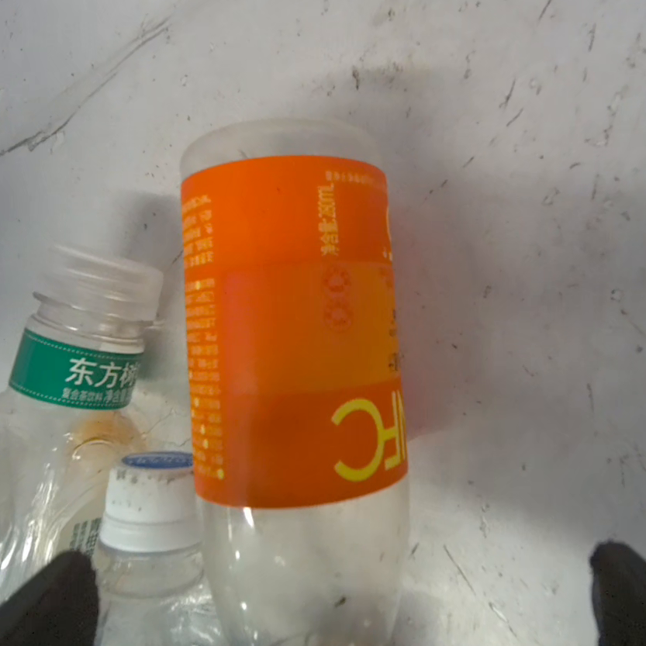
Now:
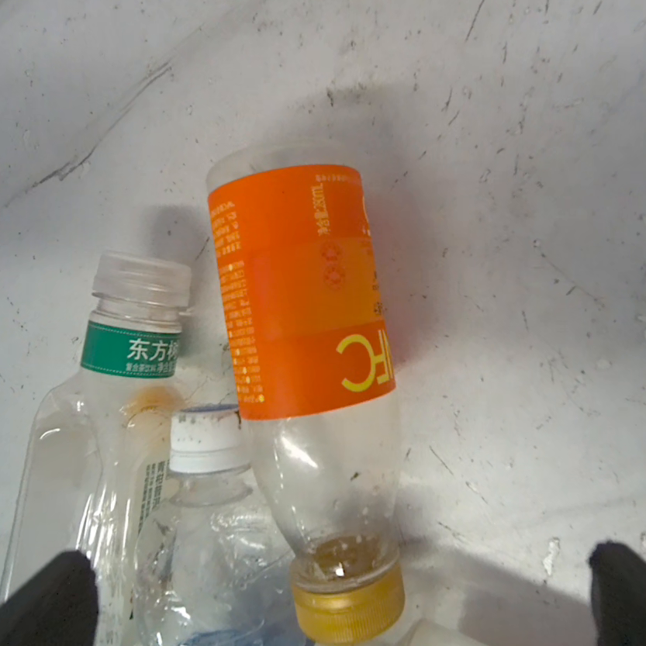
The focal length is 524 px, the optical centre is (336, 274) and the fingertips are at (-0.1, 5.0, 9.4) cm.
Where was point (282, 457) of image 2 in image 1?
[242, 557]
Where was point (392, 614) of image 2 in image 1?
out of view
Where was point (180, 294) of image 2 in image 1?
[145, 304]
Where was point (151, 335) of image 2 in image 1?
[101, 355]
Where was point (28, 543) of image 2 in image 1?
out of view
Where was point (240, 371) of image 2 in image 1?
[198, 428]
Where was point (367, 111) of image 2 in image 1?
[401, 99]
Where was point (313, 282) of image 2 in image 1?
[309, 319]
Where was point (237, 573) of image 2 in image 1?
out of view
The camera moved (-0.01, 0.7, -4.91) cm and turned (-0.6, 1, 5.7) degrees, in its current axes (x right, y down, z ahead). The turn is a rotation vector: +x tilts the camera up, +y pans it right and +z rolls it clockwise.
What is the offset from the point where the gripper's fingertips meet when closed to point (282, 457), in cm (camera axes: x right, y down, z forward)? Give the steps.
In image 1: (242, 557)
Lens distortion: small
With the camera's turn undone = (242, 557) rotated by (0.6, -1, -5.7) degrees = (261, 559)
Disparity in y = 559 - 457 = 102 px
Pixels from centre = 559 - 274 = 285 px
Depth = (focal length * move down - pixels from centre * move ahead) / disparity = (524 * 0.7 - 285 * (-4.91)) / 102 = (366.8 - (-1399.35)) / 102 = 1766.15 / 102 = 17.3 cm
Right of the camera ~ -1.8 cm
Down from the camera ~ 5.7 cm
Offset = (right, down, depth) - fingertips = (-1.8, 5.7, 17.3) - (-0.1, 5.0, 9.4) = (-1.7, 0.7, 7.9) cm
Would closing now pinch that exact spot? no
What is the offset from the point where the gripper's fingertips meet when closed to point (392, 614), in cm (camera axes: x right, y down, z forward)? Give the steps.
In image 1: out of view, so can't triangulate
Depth ~ 17.6 cm
Right of the camera ~ 1.9 cm
Down from the camera ~ 10.7 cm
Offset = (right, down, depth) - fingertips = (1.9, 10.7, 17.6) - (-0.1, 5.0, 9.4) = (2.0, 5.7, 8.2) cm
Would closing now pinch that exact spot? no
